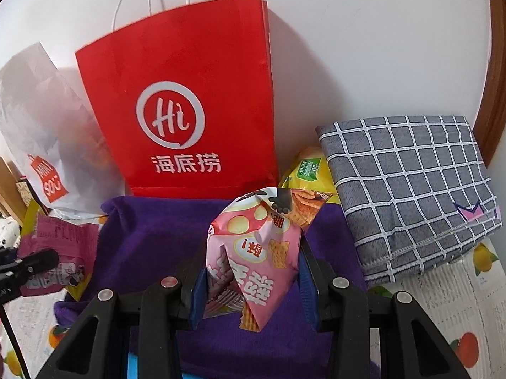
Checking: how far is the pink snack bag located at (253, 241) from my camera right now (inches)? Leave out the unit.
3.6
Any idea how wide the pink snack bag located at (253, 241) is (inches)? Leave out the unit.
1.7
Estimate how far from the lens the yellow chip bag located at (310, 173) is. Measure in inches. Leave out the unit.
11.3
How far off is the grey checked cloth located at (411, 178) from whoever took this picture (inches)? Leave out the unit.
10.1
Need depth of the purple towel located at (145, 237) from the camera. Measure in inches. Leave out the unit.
11.1
